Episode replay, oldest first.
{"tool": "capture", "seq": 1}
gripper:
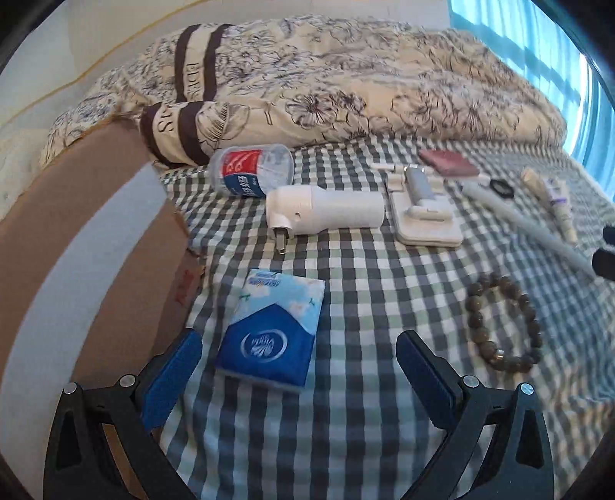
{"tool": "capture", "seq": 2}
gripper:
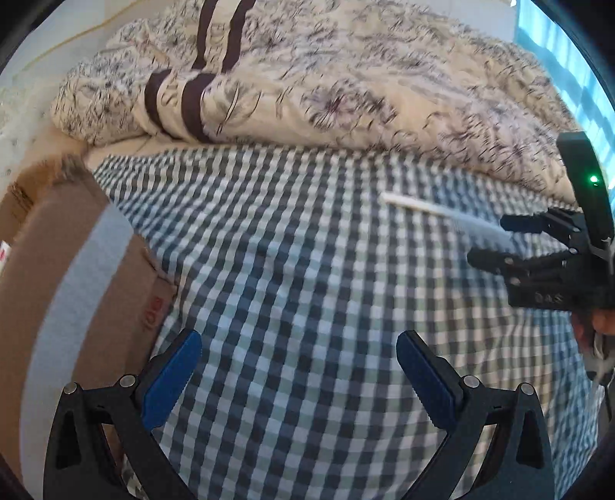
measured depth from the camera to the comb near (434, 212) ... 0.219 metres
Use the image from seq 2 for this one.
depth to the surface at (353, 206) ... 0.229 metres
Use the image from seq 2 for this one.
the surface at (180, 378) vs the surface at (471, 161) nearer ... the surface at (180, 378)
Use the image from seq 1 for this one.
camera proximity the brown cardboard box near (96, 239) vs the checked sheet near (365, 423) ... the brown cardboard box
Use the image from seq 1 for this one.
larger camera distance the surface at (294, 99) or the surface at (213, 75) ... the surface at (213, 75)
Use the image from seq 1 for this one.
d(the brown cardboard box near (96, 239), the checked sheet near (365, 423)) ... 0.165 metres
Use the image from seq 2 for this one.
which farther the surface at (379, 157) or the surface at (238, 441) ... the surface at (379, 157)
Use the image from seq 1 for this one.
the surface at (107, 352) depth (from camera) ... 0.078 metres
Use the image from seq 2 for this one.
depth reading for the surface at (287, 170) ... 0.266 metres
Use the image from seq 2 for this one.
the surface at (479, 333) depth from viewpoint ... 0.150 metres
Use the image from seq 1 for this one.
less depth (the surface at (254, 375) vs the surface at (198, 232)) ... the surface at (254, 375)
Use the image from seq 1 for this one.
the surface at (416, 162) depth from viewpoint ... 0.263 metres
